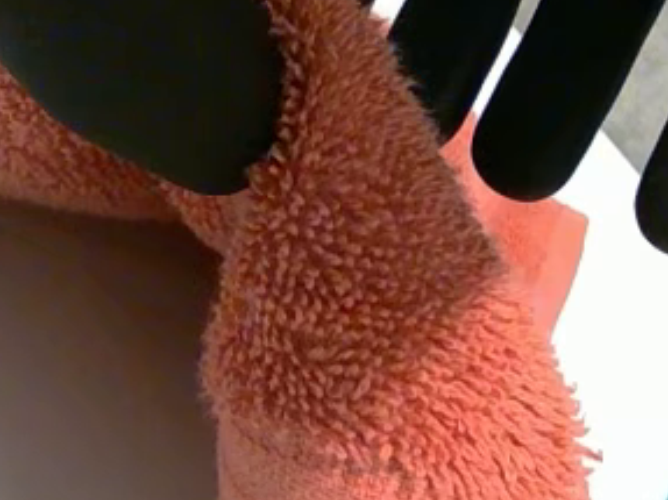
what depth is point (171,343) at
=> It's roughly 0.198 m from the lens.
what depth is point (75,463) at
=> It's roughly 0.168 m from the lens.
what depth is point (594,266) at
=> It's roughly 0.435 m from the lens.
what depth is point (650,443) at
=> It's roughly 0.348 m from the lens.
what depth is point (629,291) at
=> It's roughly 0.448 m from the lens.
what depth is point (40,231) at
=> It's roughly 0.191 m from the lens.
